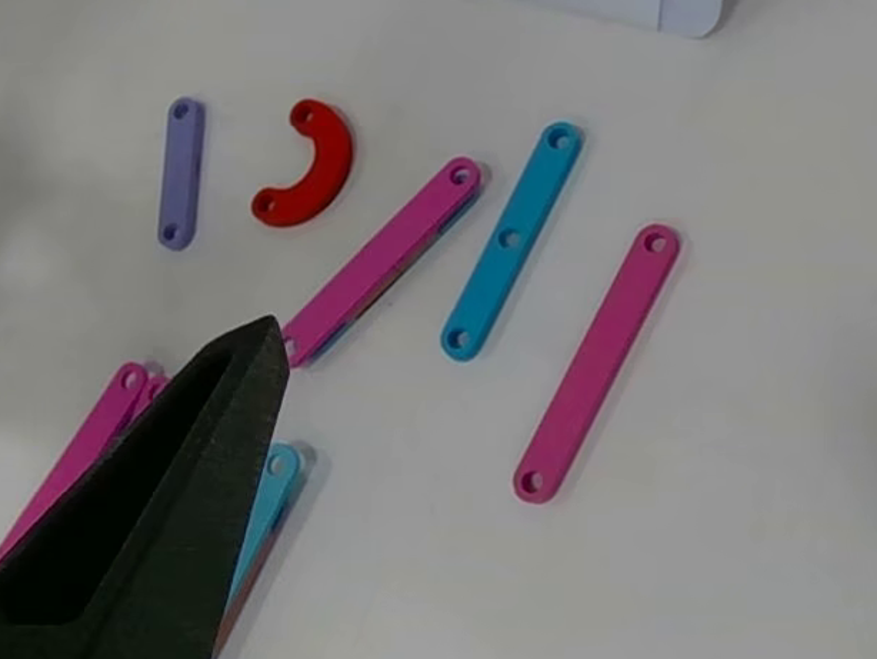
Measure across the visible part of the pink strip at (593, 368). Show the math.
Real size ~ 13.0 cm
Opposite edges: (527, 500), (666, 226)
Size in pixels = sqrt((666 - 527)**2 + (500 - 226)**2) = 307 px
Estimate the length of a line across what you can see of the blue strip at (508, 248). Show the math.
Real size ~ 12.0 cm
Opposite edges: (452, 358), (571, 125)
Size in pixels = sqrt((571 - 452)**2 + (358 - 125)**2) = 262 px
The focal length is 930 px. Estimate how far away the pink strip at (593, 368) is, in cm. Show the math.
Distance = focal length * real size / size in pixels = 930 * 13.0 / 307 = 39.4 cm
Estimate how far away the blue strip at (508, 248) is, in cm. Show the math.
Distance = focal length * real size / size in pixels = 930 * 12.0 / 262 = 42.6 cm
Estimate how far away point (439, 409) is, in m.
0.415
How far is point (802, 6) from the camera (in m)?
0.410
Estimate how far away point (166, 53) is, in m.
0.530
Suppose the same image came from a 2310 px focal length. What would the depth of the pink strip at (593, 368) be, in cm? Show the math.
Distance = focal length * real size / size in pixels = 2310 * 13.0 / 307 = 97.8 cm
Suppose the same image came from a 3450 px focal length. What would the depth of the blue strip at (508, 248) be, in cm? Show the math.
Distance = focal length * real size / size in pixels = 3450 * 12.0 / 262 = 158.0 cm
